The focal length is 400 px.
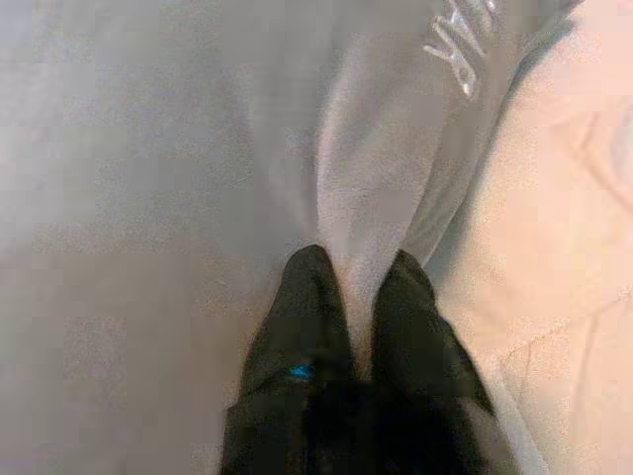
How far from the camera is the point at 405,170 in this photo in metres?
0.10

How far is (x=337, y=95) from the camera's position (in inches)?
4.32

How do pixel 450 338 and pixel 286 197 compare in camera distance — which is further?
pixel 286 197

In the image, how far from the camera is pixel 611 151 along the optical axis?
19.7 cm

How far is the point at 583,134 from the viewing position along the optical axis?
20.6cm

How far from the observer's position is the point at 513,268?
183 millimetres

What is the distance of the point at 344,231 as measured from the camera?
8.6 cm

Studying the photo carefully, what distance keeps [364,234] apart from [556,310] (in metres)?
0.13

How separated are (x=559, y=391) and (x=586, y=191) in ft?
0.31

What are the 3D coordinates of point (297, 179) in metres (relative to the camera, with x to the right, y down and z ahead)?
(-0.005, -0.015, 0.108)

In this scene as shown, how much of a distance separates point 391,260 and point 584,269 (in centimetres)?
13.9

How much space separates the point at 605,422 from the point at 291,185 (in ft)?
0.47

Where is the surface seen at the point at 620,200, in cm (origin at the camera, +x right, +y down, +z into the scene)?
(14.1, -1.6, 18.4)

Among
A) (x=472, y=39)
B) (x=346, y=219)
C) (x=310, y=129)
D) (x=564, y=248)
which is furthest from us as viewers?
(x=564, y=248)

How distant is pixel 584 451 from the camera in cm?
14.3

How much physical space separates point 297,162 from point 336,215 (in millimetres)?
25

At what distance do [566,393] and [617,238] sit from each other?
0.237ft

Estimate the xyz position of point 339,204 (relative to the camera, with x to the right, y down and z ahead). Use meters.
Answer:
(0.005, -0.007, 0.094)

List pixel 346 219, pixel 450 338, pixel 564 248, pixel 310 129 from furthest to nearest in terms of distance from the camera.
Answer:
pixel 564 248 → pixel 310 129 → pixel 346 219 → pixel 450 338

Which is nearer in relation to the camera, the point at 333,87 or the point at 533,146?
the point at 333,87

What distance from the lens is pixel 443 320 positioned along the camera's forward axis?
67mm

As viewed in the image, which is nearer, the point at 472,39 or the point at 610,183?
the point at 472,39

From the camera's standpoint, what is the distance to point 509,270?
7.22 inches
